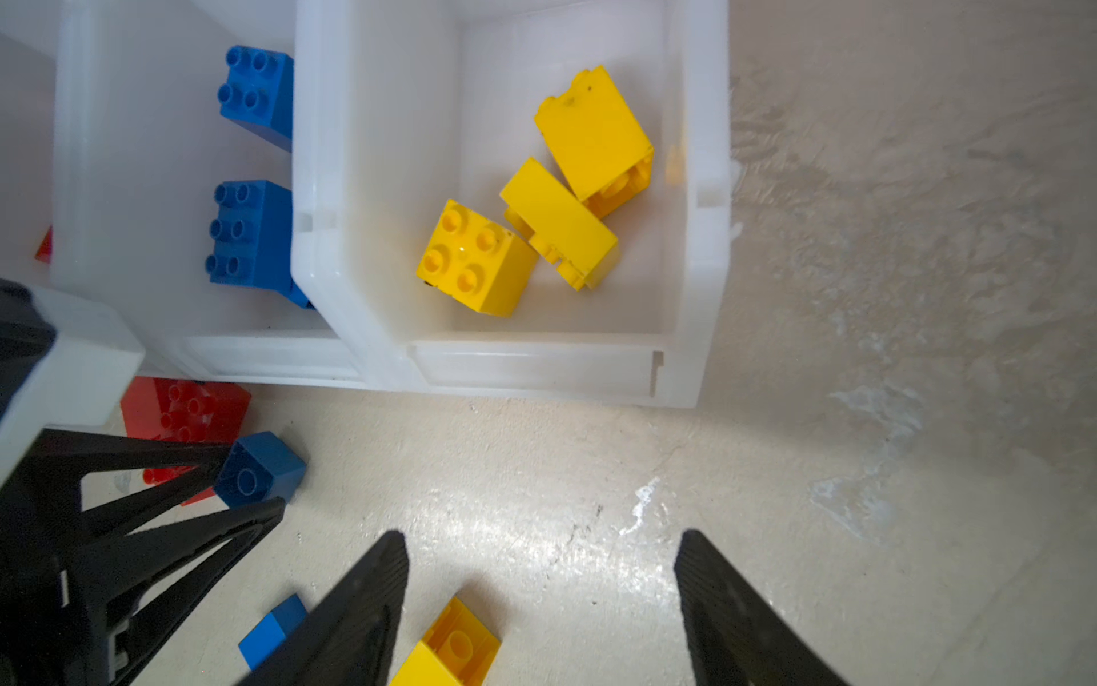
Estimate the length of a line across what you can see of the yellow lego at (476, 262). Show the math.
Actual size ≈ 3.0 cm
Endpoints: (457, 299), (497, 224)
Size in the image = √((497 - 457)² + (299 - 224)²) = 85 px
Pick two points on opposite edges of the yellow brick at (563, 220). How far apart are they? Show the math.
Actual size ≈ 2.4 cm
Endpoints: (535, 249), (581, 204)
Size in the image = √((581 - 535)² + (249 - 204)²) = 64 px
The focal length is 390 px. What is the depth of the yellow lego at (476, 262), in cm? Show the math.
Depth = focal length · actual size / size in the image = 390 · 3.0 / 85 = 13.8 cm
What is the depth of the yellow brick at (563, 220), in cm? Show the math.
Depth = focal length · actual size / size in the image = 390 · 2.4 / 64 = 14.6 cm
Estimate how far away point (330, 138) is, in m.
0.12
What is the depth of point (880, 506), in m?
0.15
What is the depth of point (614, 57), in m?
0.18
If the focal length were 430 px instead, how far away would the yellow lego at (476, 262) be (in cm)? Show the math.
Depth = focal length · actual size / size in the image = 430 · 3.0 / 85 = 15.2 cm
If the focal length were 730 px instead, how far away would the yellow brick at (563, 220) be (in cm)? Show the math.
Depth = focal length · actual size / size in the image = 730 · 2.4 / 64 = 27.4 cm
